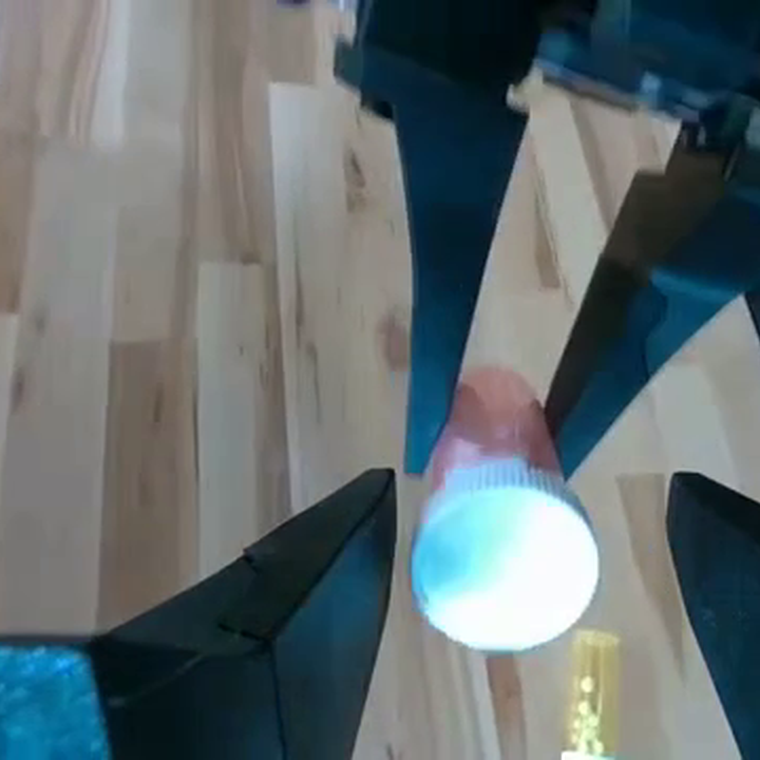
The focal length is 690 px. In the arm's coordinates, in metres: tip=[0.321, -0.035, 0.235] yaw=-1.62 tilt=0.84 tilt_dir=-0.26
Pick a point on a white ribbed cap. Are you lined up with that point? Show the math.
White ribbed cap: pixel (505, 545)
Where the gripper would land if lowered straight down: (546, 505)
Gap right in the picture ≈ -0.008 m
Gap up in the picture ≈ -0.007 m
Picture right, in the arm's axes = (cos(yaw), sin(yaw)) = (cos(-1.62), sin(-1.62)) = (-0.049, -0.999)
Picture up, in the arm's axes = (-sin(yaw), cos(yaw)) = (0.999, -0.049)
Move = gap right × picture right + gap up × picture up = -0.008 × (-0.049, -0.999) + (-0.007) × (0.999, -0.049) = (-0.007, 0.008) m
New position = tip + move = (0.321, -0.035) + (-0.007, 0.008) = (0.314, -0.027) m
Distance to move = √((-0.007)² + 0.008²) = 0.011 m
Lined up (within 0.02 m)? 0.011 < 0.02, so yes
